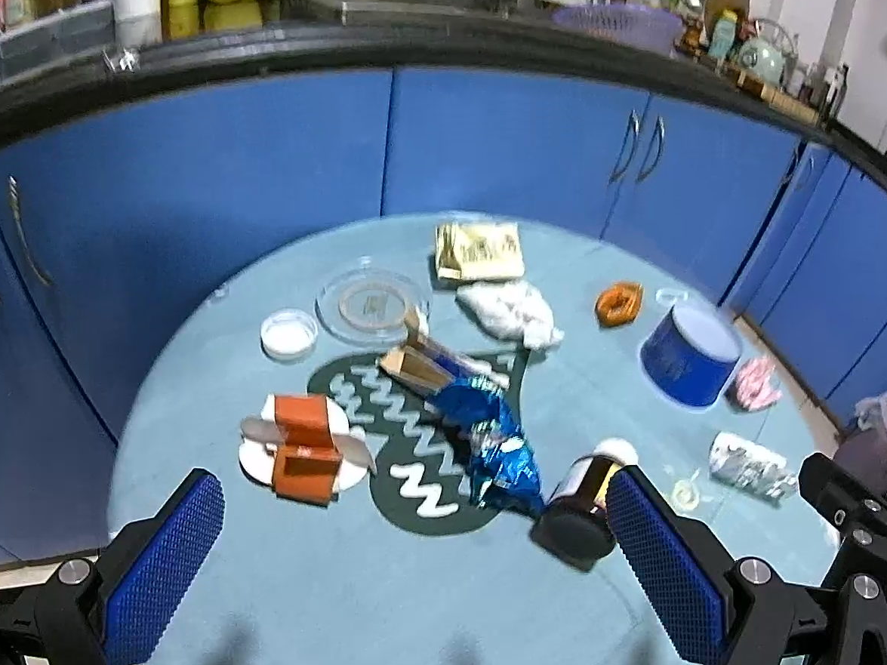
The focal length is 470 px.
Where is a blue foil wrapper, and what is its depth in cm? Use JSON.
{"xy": [505, 477], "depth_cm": 24.0}
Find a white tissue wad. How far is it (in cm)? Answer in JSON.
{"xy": [509, 310], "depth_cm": 34.0}
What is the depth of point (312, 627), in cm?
19.6
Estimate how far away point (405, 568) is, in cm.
22.4
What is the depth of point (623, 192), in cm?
61.6
